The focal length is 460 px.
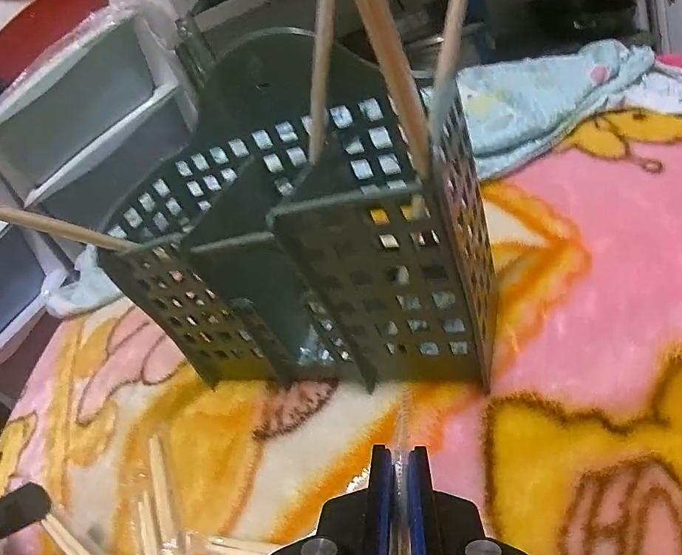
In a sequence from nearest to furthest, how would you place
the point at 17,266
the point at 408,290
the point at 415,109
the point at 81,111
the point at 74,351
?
the point at 415,109
the point at 408,290
the point at 74,351
the point at 81,111
the point at 17,266

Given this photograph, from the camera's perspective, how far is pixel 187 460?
0.758ft

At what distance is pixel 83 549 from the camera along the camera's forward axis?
0.177 m

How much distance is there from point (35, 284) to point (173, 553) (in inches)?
30.37

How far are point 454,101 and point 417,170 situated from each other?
0.056 m

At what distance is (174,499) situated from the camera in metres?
0.212

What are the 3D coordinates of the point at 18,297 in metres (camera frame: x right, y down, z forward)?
(-0.635, 0.010, 0.728)

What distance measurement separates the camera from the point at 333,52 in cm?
18.2

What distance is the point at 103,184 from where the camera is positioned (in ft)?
2.353

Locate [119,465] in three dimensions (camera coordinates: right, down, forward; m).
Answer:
(-0.148, 0.114, 0.251)

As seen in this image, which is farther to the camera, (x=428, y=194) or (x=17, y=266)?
(x=17, y=266)

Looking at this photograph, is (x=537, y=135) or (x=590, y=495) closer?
(x=590, y=495)

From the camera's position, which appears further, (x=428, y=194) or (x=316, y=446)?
(x=316, y=446)

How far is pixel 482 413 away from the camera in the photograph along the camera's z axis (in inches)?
7.15

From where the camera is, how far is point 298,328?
23.2cm

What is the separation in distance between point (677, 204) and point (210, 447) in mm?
317

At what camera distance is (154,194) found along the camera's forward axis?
9.51 inches

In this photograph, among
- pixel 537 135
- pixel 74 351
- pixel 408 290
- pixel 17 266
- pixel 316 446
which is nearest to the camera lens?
pixel 408 290

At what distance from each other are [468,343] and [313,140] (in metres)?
0.110

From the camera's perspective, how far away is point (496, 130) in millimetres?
337

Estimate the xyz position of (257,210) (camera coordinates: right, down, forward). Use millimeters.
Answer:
(-42, -34, 225)

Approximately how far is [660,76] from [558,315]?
0.367 m
